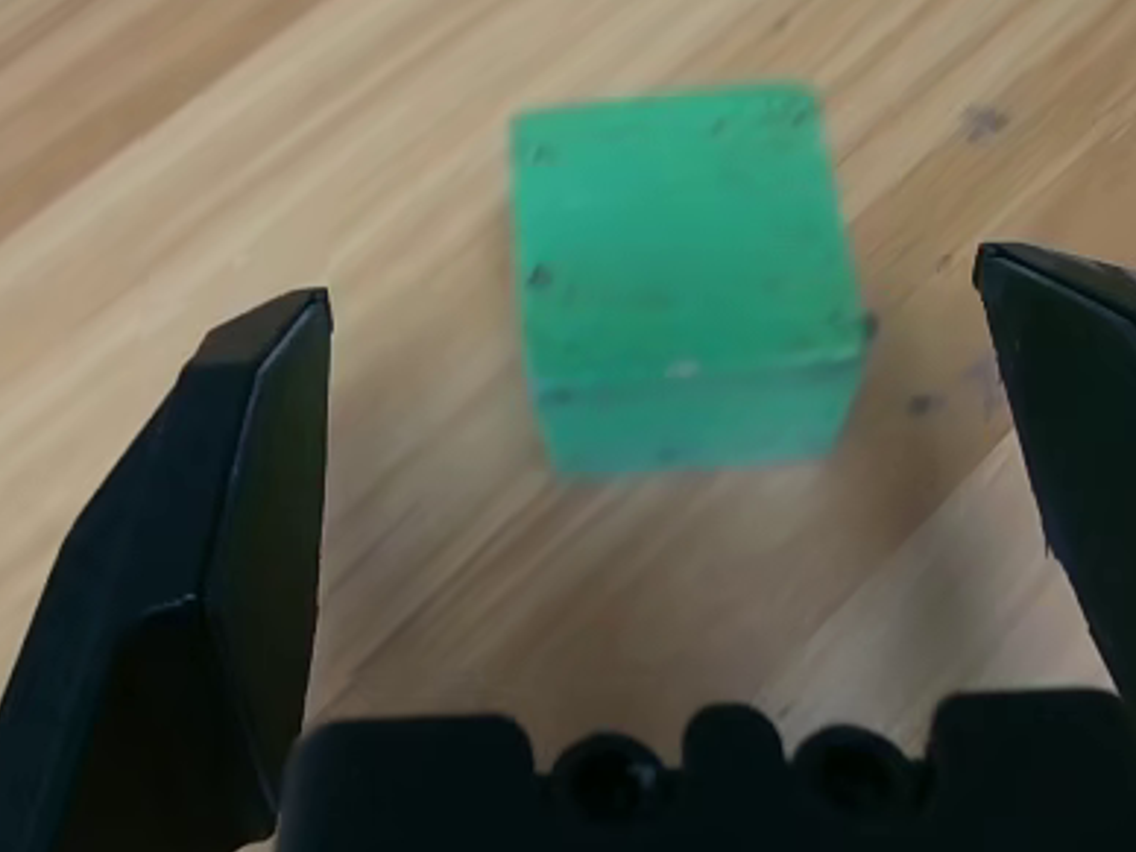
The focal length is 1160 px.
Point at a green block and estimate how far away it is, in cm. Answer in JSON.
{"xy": [695, 320], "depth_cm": 14.1}
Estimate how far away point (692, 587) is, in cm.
16.1
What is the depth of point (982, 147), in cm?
19.0
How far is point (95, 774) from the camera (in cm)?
7.1
